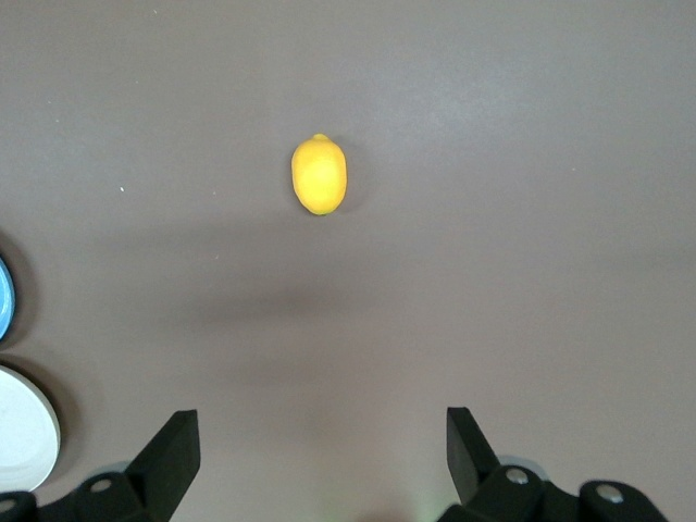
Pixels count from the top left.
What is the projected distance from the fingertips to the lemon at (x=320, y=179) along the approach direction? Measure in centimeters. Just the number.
31.3
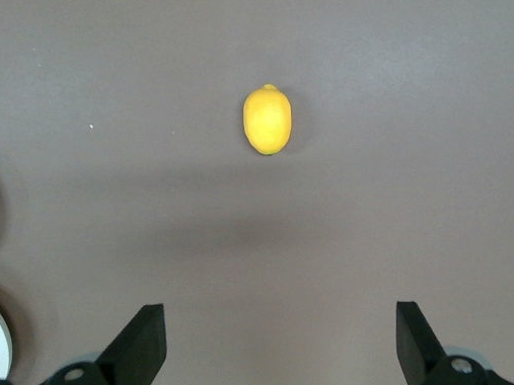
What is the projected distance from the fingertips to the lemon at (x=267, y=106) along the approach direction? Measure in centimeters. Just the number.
34.0
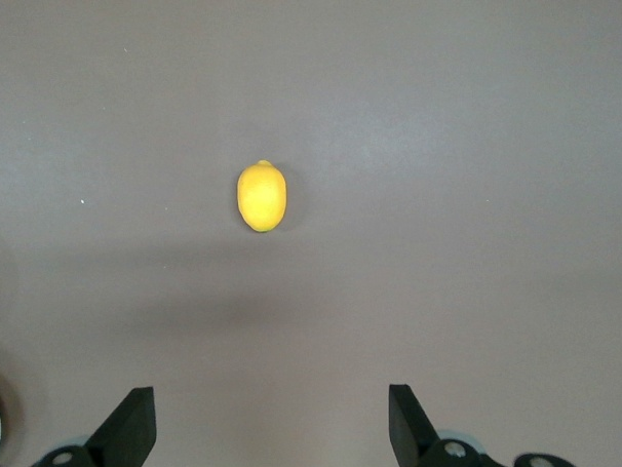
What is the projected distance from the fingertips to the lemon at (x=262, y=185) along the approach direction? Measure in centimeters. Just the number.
33.7
